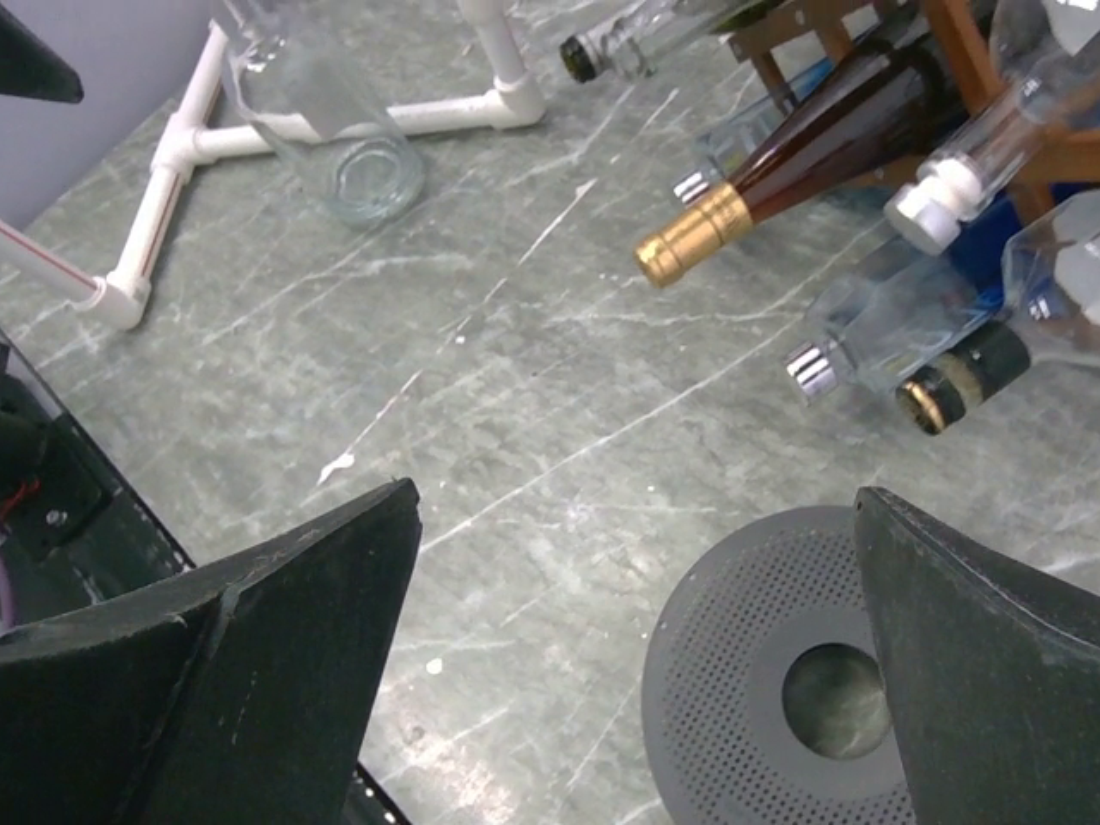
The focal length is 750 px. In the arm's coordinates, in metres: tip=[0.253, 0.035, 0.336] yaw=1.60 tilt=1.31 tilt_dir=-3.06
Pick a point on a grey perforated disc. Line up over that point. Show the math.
Grey perforated disc: pixel (765, 602)
Where the gripper would land: (756, 656)
Offset right in the picture ≈ 0.007 m
Offset up in the picture ≈ 0.027 m
Picture right, in the arm's axes = (cos(yaw), sin(yaw)) = (cos(1.60), sin(1.60)) = (-0.029, 1.000)
Picture up, in the arm's axes = (-sin(yaw), cos(yaw)) = (-1.000, -0.029)
Move = offset right · picture right + offset up · picture up = 0.007 · (-0.029, 1.000) + 0.027 · (-1.000, -0.029) = (-0.027, 0.006) m
New position = tip + move = (0.253, 0.035) + (-0.027, 0.006) = (0.226, 0.041) m
Distance to move = √((-0.027)² + 0.006²) = 0.028 m
Lined up before the move (within 0.02 m)? 0.028 ≥ 0.02, so no
